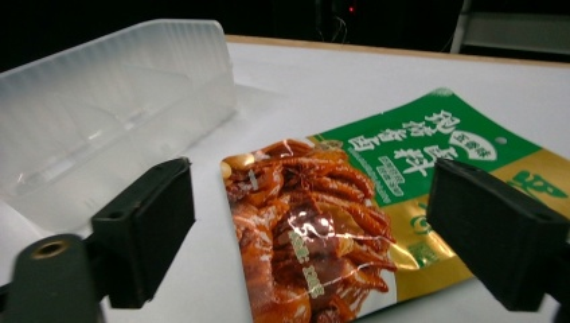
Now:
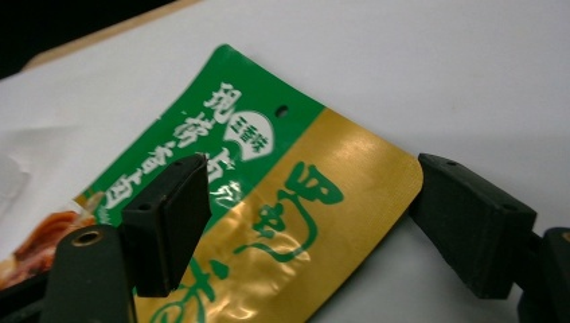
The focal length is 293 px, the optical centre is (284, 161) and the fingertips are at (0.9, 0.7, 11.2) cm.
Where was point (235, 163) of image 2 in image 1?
[462, 158]
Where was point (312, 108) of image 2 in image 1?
[530, 146]
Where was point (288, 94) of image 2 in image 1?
[505, 132]
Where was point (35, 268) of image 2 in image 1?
[292, 166]
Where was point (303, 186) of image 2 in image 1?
[530, 183]
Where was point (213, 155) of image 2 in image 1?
[442, 148]
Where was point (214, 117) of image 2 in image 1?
[436, 128]
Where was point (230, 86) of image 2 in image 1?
[450, 114]
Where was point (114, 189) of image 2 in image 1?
[358, 141]
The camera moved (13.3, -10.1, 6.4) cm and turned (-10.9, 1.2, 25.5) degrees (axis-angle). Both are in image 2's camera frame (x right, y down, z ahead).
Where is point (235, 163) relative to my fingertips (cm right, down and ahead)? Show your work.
Same point in image 1: (462, 158)
Lens distortion: small
Corrected for the turn = (462, 158) rotated by (10.9, -1.2, -25.5) degrees = (430, 25)
Disparity in x = 430 − 235 = 195 px
Pixels from centre = 430 − 284 = 146 px
Depth = (focal length × move right − pixels from centre × move ahead) / disparity = (293 × 13.3 − 146 × 6.4) / 195 = (3896.9 − 934.4) / 195 = 2962.5 / 195 = 15.2 cm
Right of the camera = (x − centre x) × depth / focal length = (235 − 284) × 15.2 / 293 = -2.5 cm
Down from the camera = (y − centre y) × depth / focal length = (163 − 161) × 15.2 / 293 = 0.1 cm
Offset = (right, down, depth) − fingertips = (-2.5, 0.1, 15.2) − (0.9, 0.7, 11.2) = (-3.4, -0.6, 4.0) cm
Between the fingers? no
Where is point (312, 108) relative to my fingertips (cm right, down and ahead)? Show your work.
Same point in image 1: (530, 146)
Lens distortion: small
Corrected for the turn = (530, 146) rotated by (10.9, -1.2, -25.5) degrees = (491, -18)
Disparity in x = 491 − 312 = 179 px
Pixels from centre = 491 − 284 = 207 px
Depth = (focal length × move right − pixels from centre × move ahead) / disparity = (293 × 13.3 − 207 × 6.4) / 179 = (3896.9 − 1324.8) / 179 = 2572.1 / 179 = 14.4 cm
Right of the camera = (x − centre x) × depth / focal length = (312 − 284) × 14.4 / 293 = 1.4 cm
Down from the camera = (y − centre y) × depth / focal length = (108 − 161) × 14.4 / 293 = -2.6 cm
Offset = (right, down, depth) − fingertips = (1.4, -2.6, 14.4) − (0.9, 0.7, 11.2) = (0.5, -3.3, 3.2) cm
Between the fingers? no
